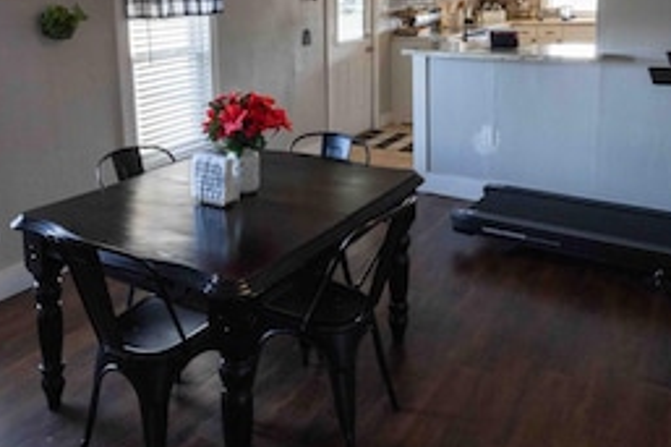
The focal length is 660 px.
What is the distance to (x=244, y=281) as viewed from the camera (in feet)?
6.34

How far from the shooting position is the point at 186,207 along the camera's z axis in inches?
99.6

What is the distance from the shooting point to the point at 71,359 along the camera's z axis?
2.91 metres

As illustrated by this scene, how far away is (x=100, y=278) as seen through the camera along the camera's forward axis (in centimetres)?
197

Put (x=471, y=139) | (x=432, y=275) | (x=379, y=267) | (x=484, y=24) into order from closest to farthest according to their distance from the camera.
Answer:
1. (x=379, y=267)
2. (x=432, y=275)
3. (x=471, y=139)
4. (x=484, y=24)

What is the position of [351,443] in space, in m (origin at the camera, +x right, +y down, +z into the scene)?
(0.03, 0.70, 2.42)

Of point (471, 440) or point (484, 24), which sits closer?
point (471, 440)

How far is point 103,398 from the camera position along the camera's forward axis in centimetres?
270

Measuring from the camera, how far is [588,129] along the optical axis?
440 cm

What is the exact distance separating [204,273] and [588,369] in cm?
180

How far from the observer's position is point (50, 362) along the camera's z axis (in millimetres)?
2531

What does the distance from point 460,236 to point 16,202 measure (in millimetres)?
2650

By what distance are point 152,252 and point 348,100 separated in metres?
4.60

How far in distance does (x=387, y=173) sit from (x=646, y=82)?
6.86ft

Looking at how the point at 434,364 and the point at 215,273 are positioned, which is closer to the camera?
the point at 215,273

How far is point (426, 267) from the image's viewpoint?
390cm

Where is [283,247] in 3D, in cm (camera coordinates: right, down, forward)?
(-18, 6, 216)

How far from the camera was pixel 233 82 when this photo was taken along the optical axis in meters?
4.71

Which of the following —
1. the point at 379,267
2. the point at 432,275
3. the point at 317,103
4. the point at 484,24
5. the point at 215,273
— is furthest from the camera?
the point at 484,24

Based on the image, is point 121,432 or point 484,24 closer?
point 121,432

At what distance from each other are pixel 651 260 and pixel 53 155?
3153 millimetres

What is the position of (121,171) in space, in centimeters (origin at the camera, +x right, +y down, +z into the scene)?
(-107, -27, 314)

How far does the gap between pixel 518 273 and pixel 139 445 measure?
2269 mm
